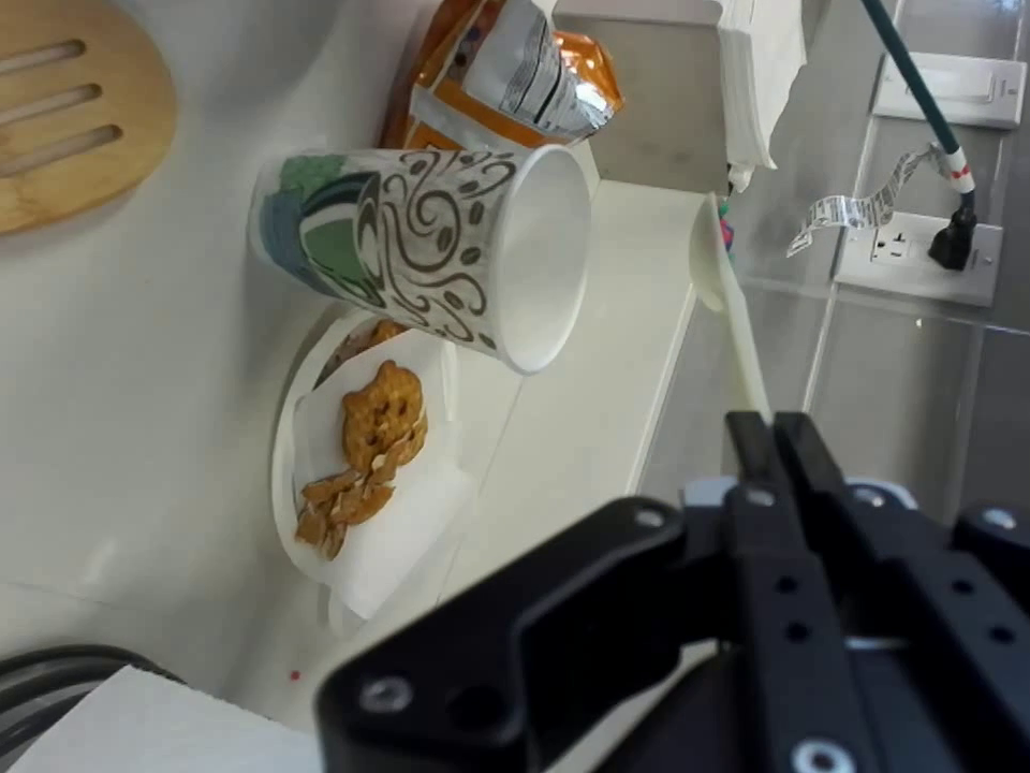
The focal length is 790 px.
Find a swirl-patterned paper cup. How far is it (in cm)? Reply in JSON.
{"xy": [428, 234], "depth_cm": 27.1}
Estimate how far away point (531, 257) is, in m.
0.311
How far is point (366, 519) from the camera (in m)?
0.390
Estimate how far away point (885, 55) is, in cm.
67.6
